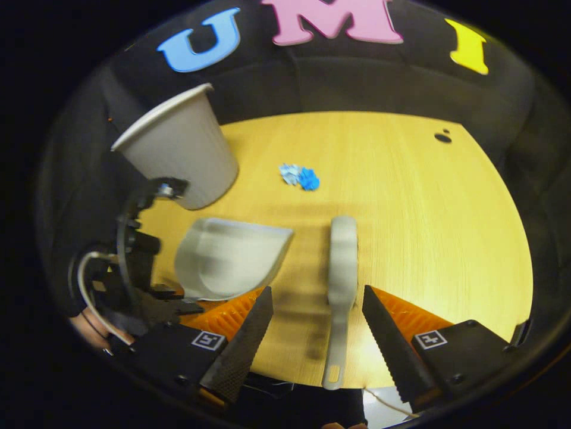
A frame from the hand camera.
Question: Depth order question: does the broom at [340, 286] come after the surface at [239, 129] going away from the camera? Write 1 for yes and 0 for no.
Answer: 0

Question: The dustpan at [226, 256] — depth? (Unit: inches) Round it. Digits only.
Answer: 13

Question: I want to know how far the surface at [216, 208] is from the camera. (Unit: inches) Round it. Digits only.
Answer: 16

Question: Note to self: check how much farther the surface at [281, 106] is from the camera than the surface at [232, 346]. (Unit: inches) Round it. Digits only.
Answer: 19

Question: Give me the depth of the surface at [281, 274]. (Unit: inches) Round it. Digits only.
Answer: 11

Question: Quick one: the surface at [237, 338] nearer the lens than the surface at [216, 251]? Write 1 for yes and 0 for no.
Answer: 1

Question: how far between the dustpan at [226, 256] and the broom at [340, 286]
(Unit: inches) Round it. Digits only.
Answer: 8

